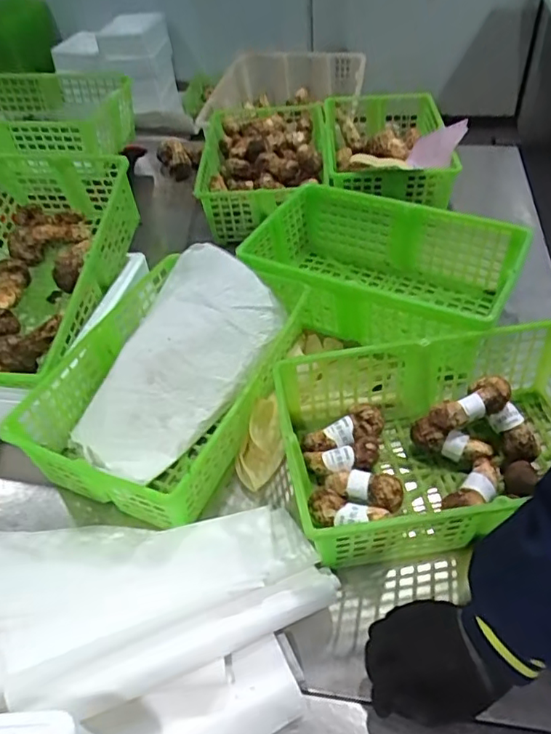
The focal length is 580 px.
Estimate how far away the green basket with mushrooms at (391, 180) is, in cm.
106.9
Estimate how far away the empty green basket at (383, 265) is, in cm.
79.4
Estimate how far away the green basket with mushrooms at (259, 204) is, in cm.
104.5
